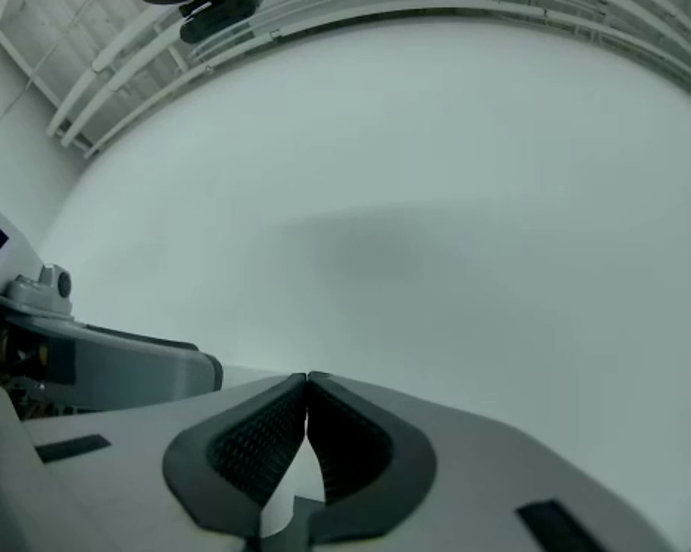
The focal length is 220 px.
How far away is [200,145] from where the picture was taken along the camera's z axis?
1.347 ft

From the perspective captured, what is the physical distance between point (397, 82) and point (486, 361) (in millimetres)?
480

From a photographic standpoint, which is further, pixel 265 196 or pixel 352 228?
pixel 265 196

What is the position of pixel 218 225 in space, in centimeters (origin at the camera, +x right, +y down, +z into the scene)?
(-18.1, -7.0, 28.1)

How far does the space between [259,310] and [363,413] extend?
174mm

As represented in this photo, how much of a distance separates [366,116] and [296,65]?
0.461 meters

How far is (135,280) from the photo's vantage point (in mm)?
278

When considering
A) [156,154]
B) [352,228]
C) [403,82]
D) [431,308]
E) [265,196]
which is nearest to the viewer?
[431,308]

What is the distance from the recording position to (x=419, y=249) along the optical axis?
0.214 meters

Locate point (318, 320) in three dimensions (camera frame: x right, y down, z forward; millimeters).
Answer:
(-24, 42, 206)

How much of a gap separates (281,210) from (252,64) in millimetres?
937

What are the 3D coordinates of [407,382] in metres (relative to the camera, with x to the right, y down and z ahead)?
(0.051, 0.086, 0.175)

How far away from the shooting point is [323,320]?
205mm

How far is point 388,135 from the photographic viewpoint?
284 millimetres

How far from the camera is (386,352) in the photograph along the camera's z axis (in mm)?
186

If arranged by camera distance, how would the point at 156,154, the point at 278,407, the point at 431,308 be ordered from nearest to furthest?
the point at 278,407 → the point at 431,308 → the point at 156,154

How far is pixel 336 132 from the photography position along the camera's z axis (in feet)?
1.019

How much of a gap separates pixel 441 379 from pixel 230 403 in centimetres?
16.0

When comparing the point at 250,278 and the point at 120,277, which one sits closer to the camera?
the point at 250,278

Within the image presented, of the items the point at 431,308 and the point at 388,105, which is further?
the point at 388,105

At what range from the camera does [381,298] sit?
0.204 metres

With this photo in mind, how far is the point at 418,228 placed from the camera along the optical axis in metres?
0.222

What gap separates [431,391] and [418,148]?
274 millimetres
